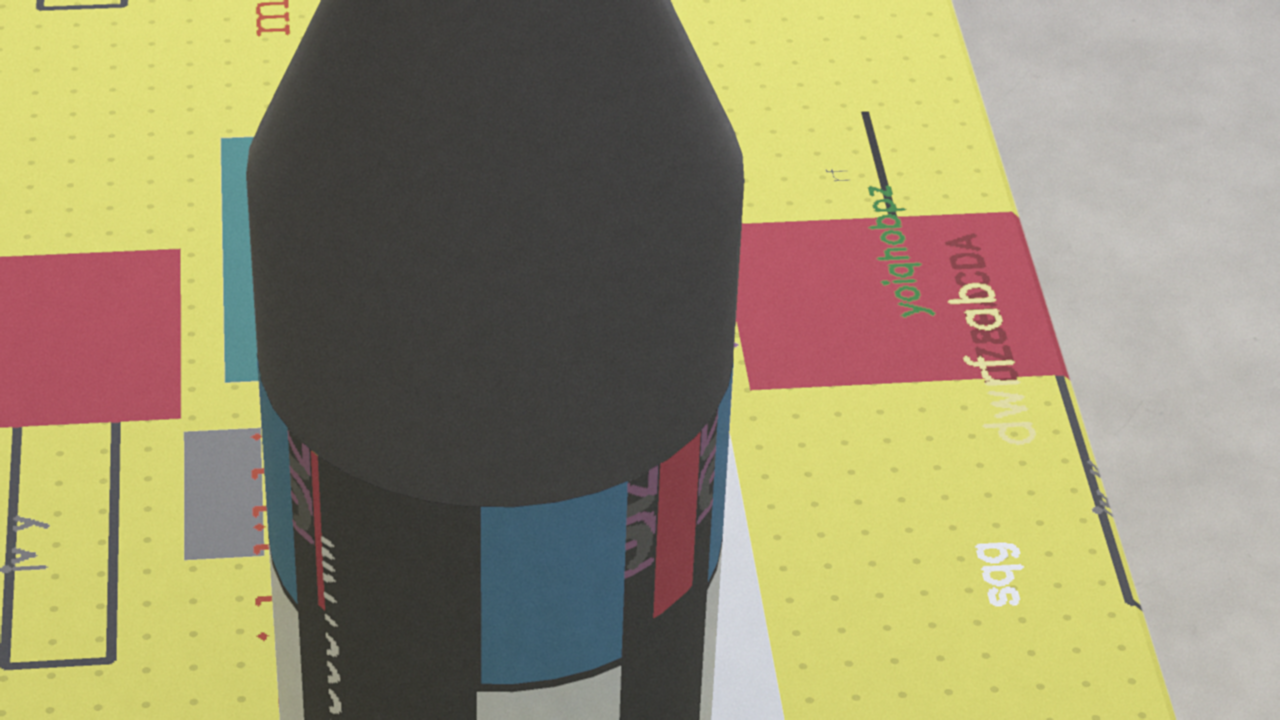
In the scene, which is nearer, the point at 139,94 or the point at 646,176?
the point at 646,176

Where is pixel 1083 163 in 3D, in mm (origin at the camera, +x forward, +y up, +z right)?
(1909, 115, 259)

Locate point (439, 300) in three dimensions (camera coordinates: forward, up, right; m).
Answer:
(0.469, 0.009, -0.029)

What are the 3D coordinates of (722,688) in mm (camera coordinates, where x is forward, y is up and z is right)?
(672, -68, 17)

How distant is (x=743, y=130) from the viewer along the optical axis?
2.679 ft

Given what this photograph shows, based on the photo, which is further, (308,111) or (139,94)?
(139,94)

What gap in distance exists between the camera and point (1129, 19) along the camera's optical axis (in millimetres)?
2022

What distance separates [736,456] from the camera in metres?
0.72

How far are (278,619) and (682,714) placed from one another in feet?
0.23

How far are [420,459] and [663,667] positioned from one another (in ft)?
0.22

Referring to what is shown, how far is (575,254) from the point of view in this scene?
469 millimetres

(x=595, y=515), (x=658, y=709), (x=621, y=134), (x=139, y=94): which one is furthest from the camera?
(x=139, y=94)

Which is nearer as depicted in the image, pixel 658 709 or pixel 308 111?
pixel 308 111

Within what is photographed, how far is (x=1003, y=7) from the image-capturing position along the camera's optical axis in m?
2.03

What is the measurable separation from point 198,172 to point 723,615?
194mm

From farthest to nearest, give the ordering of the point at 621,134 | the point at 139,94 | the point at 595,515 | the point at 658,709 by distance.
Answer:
the point at 139,94, the point at 658,709, the point at 595,515, the point at 621,134

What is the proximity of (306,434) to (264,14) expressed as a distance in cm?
36.5

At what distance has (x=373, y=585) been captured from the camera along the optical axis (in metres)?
0.51

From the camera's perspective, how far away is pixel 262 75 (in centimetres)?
82.8

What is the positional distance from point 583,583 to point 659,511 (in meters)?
0.02

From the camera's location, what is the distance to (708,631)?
1.796 feet

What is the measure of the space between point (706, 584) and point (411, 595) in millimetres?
54

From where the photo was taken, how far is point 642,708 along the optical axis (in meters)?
0.54
